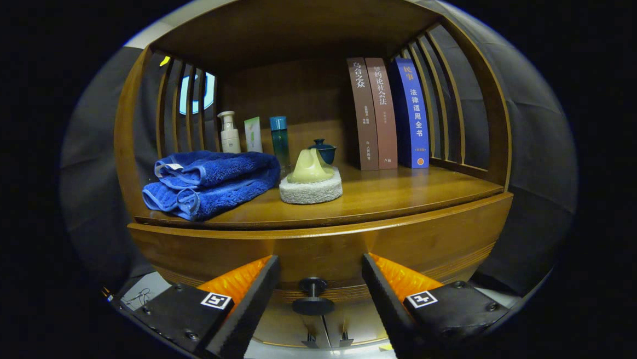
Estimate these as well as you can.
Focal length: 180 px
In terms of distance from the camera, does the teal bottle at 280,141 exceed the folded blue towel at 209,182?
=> yes
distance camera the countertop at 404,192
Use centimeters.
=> 18.5 cm
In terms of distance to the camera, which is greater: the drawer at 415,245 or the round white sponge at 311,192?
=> the round white sponge
